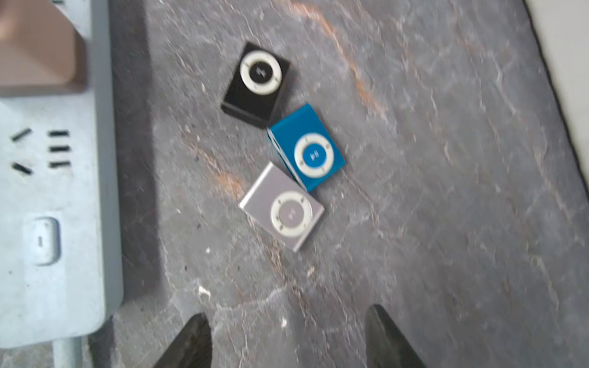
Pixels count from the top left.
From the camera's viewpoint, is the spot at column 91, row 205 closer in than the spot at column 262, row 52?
Yes
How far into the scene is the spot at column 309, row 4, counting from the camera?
I'd say 180 mm.
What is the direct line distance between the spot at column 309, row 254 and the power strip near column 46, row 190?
Best guess: 130 mm.
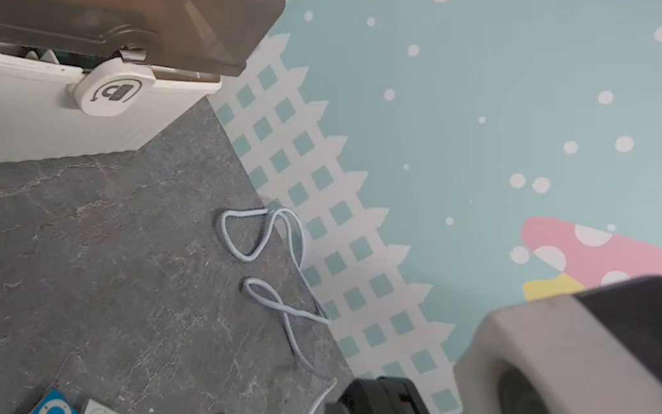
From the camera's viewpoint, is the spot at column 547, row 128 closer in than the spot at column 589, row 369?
No
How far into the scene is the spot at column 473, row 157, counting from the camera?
I'd say 620 mm.
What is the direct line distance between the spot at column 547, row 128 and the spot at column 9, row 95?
Best guess: 580 mm.
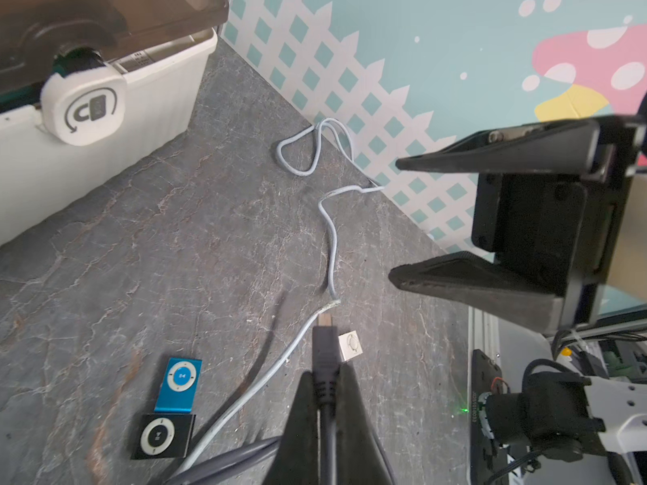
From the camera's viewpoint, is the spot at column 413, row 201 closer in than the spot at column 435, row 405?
No
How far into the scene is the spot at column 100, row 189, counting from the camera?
I'd say 280 mm.
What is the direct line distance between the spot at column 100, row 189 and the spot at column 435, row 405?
Best guess: 497 mm.
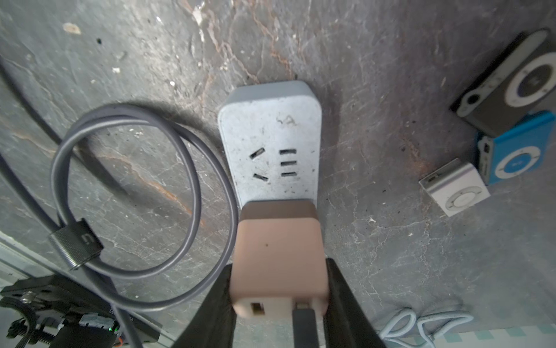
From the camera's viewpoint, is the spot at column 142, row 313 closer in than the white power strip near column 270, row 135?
No
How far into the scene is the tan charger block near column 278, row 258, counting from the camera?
I'd say 82 mm.
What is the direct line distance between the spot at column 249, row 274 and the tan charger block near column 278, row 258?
Best guess: 13 mm.
